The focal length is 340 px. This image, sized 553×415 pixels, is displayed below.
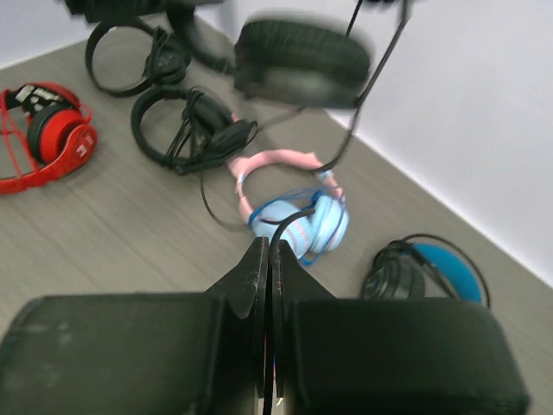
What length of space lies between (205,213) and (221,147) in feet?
0.357

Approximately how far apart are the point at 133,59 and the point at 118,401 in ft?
2.459

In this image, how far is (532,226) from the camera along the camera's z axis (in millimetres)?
611

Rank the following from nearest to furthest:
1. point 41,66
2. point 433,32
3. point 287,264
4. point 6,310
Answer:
point 287,264
point 6,310
point 433,32
point 41,66

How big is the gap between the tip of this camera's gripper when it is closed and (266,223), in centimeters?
33.2

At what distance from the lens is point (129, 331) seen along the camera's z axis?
0.033 meters

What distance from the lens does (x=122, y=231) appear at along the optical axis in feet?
1.586

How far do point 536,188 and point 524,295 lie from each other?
7.93 inches

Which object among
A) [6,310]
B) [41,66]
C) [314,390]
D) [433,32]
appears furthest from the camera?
[41,66]

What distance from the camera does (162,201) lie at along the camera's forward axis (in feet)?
1.718

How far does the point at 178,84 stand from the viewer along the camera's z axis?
2.155 feet

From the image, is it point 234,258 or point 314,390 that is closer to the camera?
point 314,390

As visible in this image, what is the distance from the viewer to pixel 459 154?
61.5 centimetres

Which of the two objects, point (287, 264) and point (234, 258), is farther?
point (234, 258)

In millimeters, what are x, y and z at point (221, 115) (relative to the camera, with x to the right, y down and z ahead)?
(-92, -150, 553)

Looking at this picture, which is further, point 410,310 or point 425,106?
point 425,106

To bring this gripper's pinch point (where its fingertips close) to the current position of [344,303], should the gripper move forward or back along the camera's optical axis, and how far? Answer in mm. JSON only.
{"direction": "back", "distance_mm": 114}

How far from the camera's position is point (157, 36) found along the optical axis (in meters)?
0.610

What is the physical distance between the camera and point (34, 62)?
59.4 centimetres

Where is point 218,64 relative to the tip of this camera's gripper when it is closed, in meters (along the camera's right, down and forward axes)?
(-0.033, -0.103, 0.052)

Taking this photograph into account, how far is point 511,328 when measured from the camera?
1.878ft

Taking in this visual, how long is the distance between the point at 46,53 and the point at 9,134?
23.2 centimetres

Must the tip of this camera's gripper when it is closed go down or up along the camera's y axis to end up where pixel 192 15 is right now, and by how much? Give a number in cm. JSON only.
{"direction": "up", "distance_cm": 13.6}

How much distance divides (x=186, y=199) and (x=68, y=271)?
18.8 centimetres

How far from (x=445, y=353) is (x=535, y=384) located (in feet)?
2.261

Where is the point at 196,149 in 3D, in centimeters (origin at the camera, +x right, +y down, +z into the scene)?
(-13.5, -9.6, 56.1)

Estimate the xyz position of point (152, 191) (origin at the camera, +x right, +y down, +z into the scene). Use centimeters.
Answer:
(-19.6, -2.4, 52.7)
